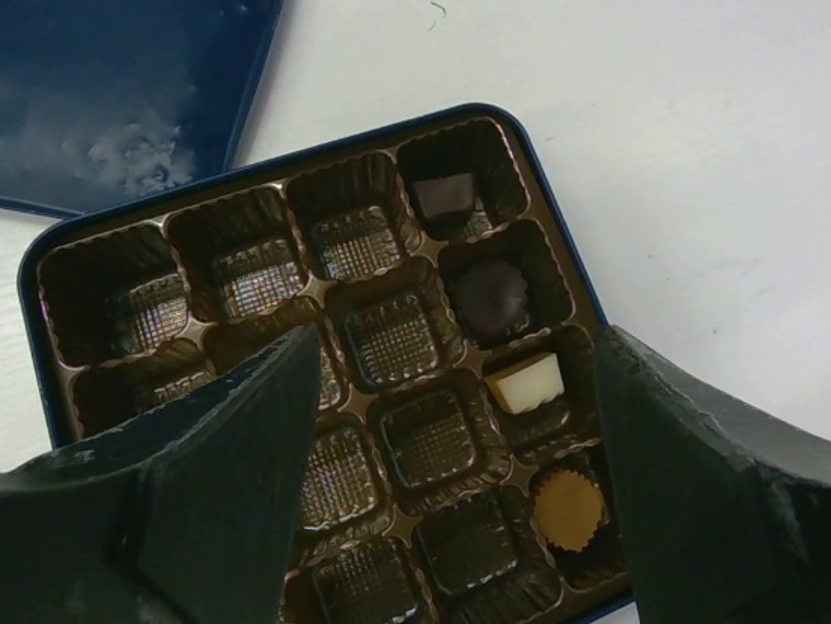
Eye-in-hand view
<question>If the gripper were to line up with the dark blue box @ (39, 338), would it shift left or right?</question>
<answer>left</answer>
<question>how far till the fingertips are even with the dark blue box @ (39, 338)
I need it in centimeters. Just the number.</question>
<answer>3.1</answer>
